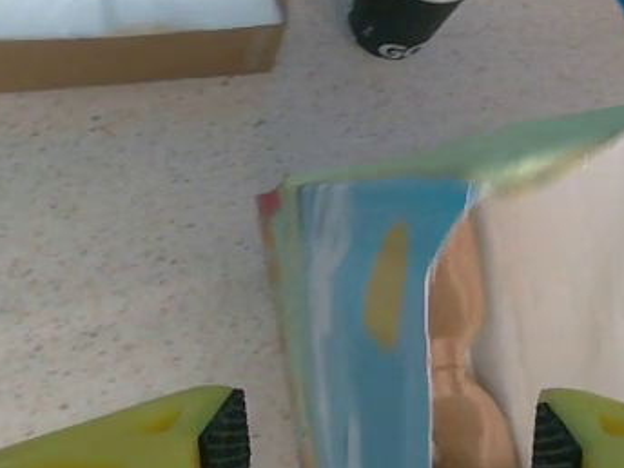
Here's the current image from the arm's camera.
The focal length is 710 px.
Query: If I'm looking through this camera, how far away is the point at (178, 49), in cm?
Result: 46.2 centimeters.
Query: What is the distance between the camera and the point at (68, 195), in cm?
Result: 44.7 centimeters.
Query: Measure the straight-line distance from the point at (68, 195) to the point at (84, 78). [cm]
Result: 8.0 centimeters.
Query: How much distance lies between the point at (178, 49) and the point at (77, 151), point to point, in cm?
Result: 9.1 centimeters.
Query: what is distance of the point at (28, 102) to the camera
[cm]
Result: 46.3 centimeters.
